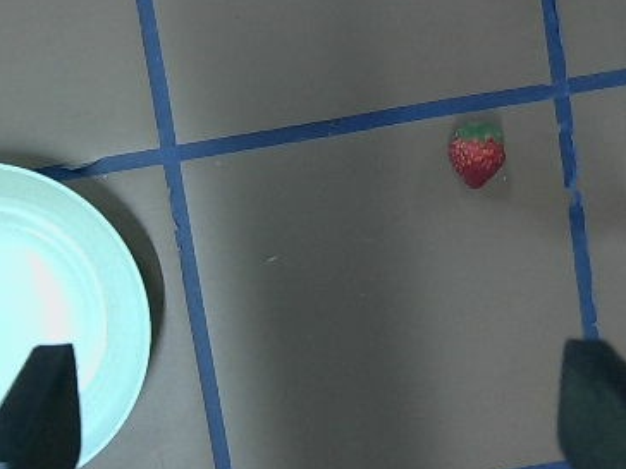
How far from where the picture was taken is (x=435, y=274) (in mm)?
488

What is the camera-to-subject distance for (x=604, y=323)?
50.4 centimetres

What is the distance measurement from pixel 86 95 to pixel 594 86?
11.65 inches

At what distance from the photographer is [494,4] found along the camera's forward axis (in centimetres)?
46.3

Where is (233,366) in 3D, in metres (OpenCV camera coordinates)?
(-0.048, 0.079, 0.486)

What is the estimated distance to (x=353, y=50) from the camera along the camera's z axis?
1.509 ft

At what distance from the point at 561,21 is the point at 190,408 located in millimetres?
316

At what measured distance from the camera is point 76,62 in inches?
17.61

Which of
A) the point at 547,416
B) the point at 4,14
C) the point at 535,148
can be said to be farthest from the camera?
the point at 547,416

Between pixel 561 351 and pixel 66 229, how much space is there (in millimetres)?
304

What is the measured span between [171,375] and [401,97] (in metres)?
0.214

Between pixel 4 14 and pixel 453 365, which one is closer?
pixel 4 14

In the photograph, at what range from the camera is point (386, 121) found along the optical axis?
468 millimetres

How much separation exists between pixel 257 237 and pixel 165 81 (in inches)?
4.15

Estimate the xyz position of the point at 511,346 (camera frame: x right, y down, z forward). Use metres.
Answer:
(0.119, 0.067, 0.501)

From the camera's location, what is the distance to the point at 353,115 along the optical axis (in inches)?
18.36

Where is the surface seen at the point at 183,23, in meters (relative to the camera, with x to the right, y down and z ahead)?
(-0.074, -0.121, 0.449)

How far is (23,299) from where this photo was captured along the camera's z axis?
1.514 feet

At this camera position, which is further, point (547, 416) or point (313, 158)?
point (547, 416)

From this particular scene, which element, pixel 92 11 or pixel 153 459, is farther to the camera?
pixel 153 459

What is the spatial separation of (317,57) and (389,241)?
0.381 ft

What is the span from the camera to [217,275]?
476 mm

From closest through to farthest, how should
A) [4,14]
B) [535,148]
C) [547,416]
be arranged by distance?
1. [4,14]
2. [535,148]
3. [547,416]
